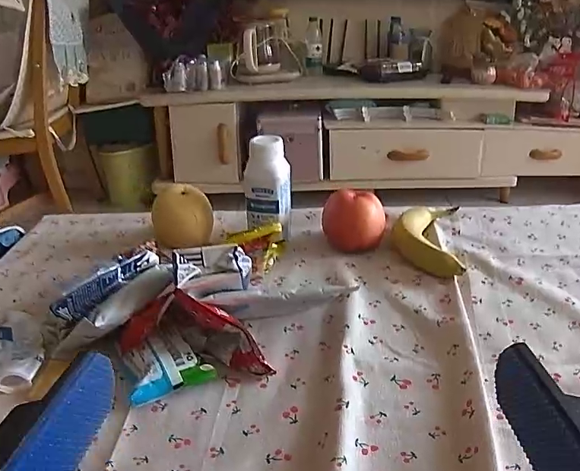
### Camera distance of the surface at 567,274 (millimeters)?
~486 mm

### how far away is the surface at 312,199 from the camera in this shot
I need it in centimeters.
~170.7 cm

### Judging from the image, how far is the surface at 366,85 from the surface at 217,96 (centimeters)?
~50.6 cm

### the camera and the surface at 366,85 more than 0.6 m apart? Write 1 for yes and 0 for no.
1

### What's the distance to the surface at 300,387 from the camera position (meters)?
~0.377 m

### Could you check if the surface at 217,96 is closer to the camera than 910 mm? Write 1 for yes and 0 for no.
0

